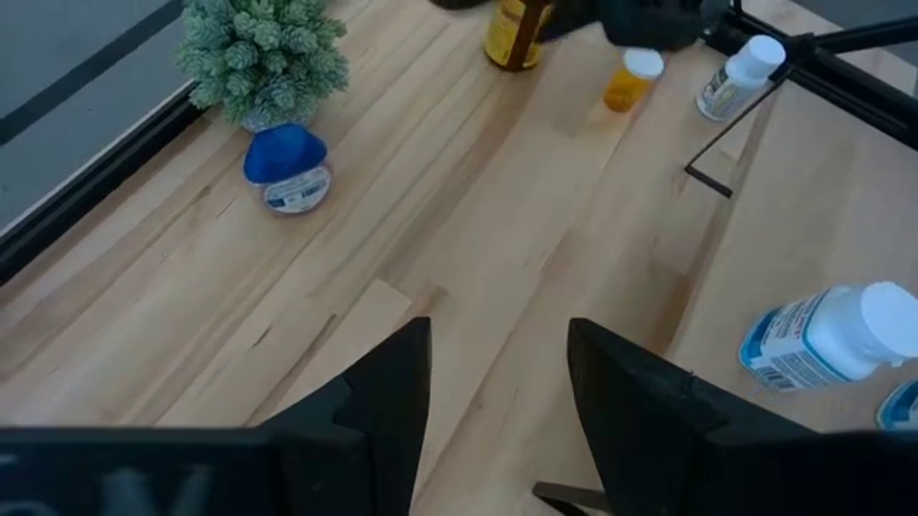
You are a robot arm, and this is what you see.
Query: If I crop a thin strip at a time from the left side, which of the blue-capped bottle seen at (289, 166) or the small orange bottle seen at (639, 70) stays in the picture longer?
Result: The small orange bottle
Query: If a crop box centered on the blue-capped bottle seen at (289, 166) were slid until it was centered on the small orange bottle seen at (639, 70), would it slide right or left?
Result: Right
